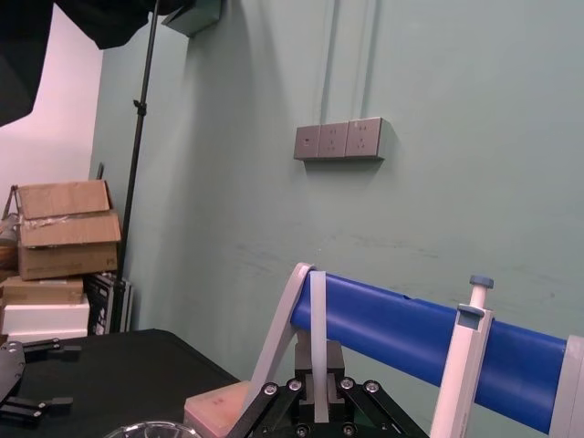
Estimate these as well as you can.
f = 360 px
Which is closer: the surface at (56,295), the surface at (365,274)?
The surface at (365,274).

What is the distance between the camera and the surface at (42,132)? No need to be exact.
2.3 m.

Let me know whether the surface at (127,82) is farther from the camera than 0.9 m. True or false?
True.

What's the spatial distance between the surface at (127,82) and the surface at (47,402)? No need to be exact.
2.1 m.

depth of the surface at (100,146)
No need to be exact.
2.4 m.

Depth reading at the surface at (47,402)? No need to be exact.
0.4 m.

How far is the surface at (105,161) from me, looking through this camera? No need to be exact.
2.3 m.

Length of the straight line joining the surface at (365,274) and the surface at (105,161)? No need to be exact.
2.1 m.

